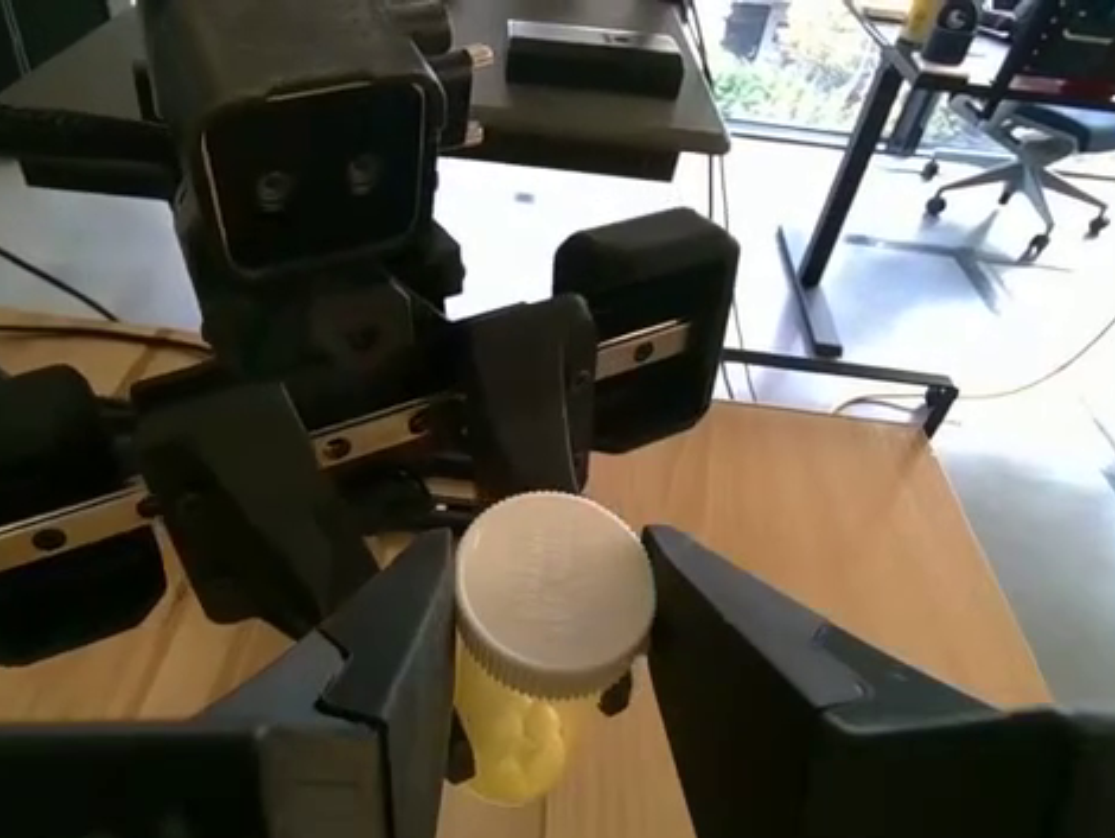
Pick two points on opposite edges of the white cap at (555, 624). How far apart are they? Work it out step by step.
Actual size ≈ 2.6 cm
Opposite edges: (555, 492), (555, 699)
Apparent size = 699 - 492 = 207 px
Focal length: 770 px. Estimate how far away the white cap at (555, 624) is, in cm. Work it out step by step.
Depth = focal length · actual size / apparent size = 770 · 2.6 / 207 = 9.7 cm
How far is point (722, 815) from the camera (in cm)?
7.8
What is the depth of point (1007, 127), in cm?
285.3
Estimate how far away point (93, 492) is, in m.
0.15
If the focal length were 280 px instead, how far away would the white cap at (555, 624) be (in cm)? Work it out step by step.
Depth = focal length · actual size / apparent size = 280 · 2.6 / 207 = 3.5 cm
